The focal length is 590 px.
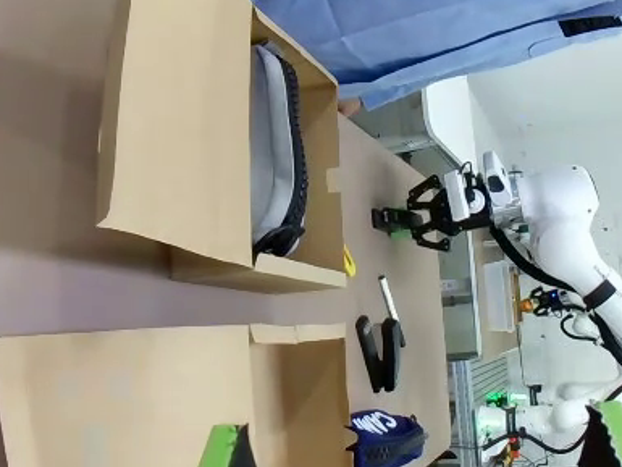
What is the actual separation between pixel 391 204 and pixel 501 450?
1.56 meters

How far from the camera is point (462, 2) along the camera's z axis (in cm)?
75.6

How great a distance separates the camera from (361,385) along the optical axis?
806mm

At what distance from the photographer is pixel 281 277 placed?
1.655ft

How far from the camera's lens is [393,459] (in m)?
0.74

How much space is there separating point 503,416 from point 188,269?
195.6 centimetres

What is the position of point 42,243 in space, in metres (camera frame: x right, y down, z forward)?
(-0.188, 0.004, 0.382)

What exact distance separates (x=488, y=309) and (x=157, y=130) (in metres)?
1.97

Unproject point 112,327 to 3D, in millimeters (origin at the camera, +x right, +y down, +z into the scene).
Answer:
(-153, 69, 428)

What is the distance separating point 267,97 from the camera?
1.771 feet

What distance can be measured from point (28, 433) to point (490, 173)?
0.79 m

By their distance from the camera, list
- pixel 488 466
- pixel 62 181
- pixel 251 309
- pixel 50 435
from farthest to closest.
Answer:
pixel 488 466
pixel 251 309
pixel 62 181
pixel 50 435

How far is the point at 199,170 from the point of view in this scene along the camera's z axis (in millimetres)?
396

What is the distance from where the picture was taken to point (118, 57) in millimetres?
319

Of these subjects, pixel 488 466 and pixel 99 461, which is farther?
pixel 488 466

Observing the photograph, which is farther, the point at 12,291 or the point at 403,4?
the point at 403,4

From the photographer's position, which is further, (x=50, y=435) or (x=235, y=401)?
(x=235, y=401)

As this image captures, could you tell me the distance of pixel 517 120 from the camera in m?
3.54

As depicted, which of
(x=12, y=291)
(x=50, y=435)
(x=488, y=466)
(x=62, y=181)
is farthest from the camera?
(x=488, y=466)

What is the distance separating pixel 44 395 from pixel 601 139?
375.2cm

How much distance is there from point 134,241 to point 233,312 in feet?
0.47

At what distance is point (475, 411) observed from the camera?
2.02 m

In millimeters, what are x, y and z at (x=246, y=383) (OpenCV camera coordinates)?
(-50, 112, 432)
